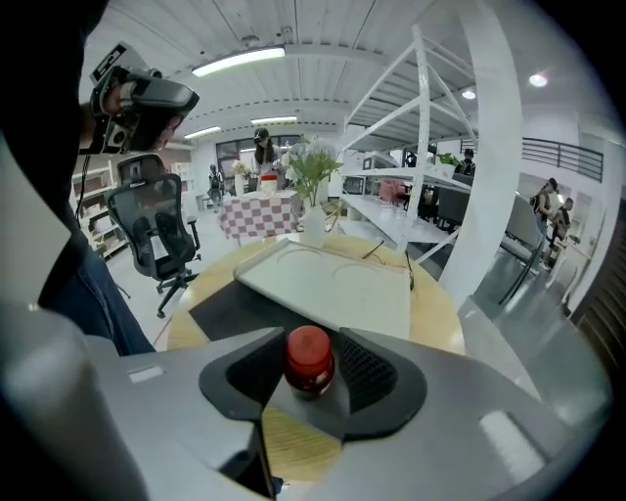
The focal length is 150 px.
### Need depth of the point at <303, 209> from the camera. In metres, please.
2.050 m

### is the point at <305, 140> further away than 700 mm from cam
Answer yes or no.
No

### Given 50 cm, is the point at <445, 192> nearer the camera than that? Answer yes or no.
No

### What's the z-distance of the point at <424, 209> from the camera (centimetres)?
164.4 cm

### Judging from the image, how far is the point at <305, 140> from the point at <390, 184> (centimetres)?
366.0 cm

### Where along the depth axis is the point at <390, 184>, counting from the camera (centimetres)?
314.2 cm

